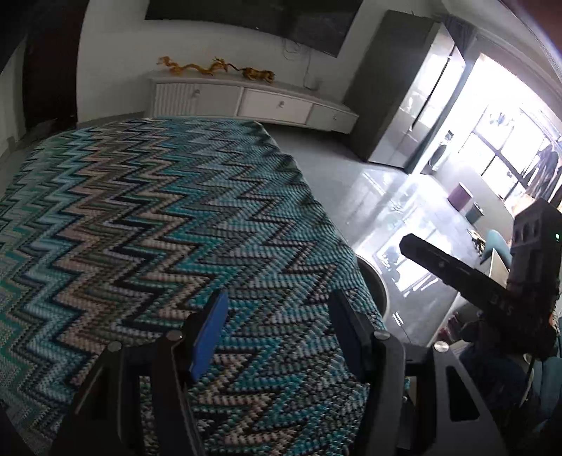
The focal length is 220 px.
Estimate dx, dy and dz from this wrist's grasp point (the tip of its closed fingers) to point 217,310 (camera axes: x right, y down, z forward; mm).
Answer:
(-30, 2, -31)

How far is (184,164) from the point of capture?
0.300m

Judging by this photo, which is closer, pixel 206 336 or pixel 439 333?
pixel 206 336

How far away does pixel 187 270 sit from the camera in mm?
199

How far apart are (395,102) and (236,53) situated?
1390mm

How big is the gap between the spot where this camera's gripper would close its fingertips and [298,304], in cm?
9.2

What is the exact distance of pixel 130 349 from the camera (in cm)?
6.4

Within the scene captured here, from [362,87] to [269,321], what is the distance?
91.11 inches

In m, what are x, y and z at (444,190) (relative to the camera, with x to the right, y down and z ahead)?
(2.881, -0.781, 2.859)

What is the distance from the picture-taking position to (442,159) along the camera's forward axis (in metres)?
2.748

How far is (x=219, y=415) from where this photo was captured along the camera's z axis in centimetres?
12.2

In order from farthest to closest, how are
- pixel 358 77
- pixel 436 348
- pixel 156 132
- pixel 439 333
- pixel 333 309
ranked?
pixel 358 77, pixel 439 333, pixel 156 132, pixel 333 309, pixel 436 348

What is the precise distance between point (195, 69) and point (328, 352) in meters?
1.672

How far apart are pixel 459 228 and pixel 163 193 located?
9.948 ft

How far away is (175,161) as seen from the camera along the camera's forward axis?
300 mm

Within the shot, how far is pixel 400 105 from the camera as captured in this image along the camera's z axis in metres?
1.417

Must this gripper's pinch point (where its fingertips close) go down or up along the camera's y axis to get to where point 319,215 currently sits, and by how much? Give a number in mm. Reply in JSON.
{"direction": "up", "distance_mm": 64}

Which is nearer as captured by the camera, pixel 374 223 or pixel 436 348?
pixel 436 348

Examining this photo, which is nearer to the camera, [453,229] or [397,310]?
[397,310]

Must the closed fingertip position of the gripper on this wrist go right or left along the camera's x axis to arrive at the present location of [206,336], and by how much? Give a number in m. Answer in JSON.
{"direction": "left", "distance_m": 0.030}

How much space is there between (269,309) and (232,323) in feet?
0.130

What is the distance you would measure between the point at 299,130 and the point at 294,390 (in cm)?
207.7

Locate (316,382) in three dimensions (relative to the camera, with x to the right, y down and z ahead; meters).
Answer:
(0.036, 0.136, 0.164)

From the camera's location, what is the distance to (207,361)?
0.074 meters

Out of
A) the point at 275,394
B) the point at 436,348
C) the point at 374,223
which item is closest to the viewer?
the point at 436,348

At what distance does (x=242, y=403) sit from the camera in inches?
5.32

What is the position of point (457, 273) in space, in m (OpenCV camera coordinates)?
(0.134, 0.028, 0.117)
